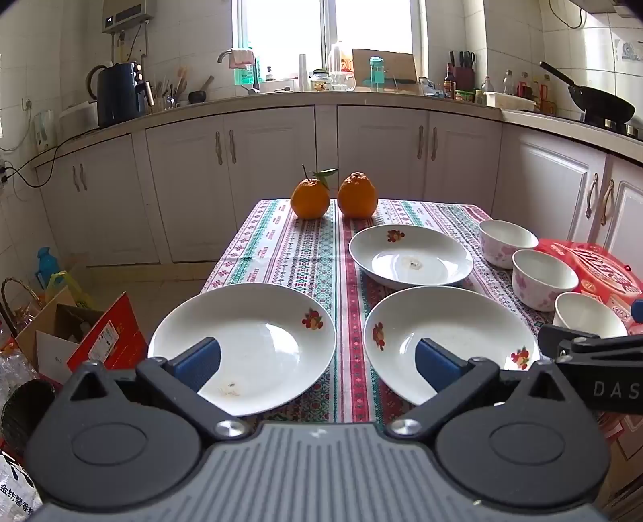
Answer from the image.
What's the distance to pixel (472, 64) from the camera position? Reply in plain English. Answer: Pixel (472, 64) has a depth from the camera of 1.211 m.
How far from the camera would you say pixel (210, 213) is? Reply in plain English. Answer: From where the picture was taken, pixel (210, 213) is about 1.268 m away.
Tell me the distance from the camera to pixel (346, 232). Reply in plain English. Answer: The distance between the camera and pixel (346, 232) comes out to 0.541 m.
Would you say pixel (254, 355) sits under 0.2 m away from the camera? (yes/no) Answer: No.
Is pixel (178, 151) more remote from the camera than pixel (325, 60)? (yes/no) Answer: No.
